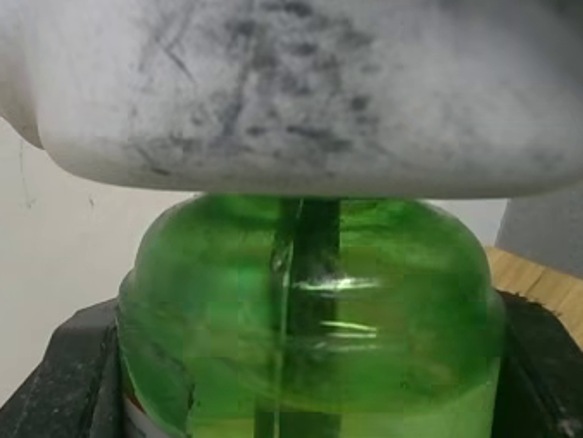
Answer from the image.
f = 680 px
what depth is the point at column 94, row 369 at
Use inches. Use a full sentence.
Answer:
Seen from the camera, the point at column 94, row 369 lies at a depth of 2.8 inches.
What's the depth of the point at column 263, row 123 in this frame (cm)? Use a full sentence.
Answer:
Along the camera's viewing axis, the point at column 263, row 123 is 5.4 centimeters out.
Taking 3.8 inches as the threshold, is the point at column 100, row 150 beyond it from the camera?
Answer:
no
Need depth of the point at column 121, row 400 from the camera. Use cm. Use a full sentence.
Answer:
The estimated depth of the point at column 121, row 400 from the camera is 7.4 centimeters.
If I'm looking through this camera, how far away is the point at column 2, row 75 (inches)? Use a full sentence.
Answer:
Looking through the camera, the point at column 2, row 75 is about 2.4 inches away.
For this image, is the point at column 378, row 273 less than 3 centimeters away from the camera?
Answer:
no
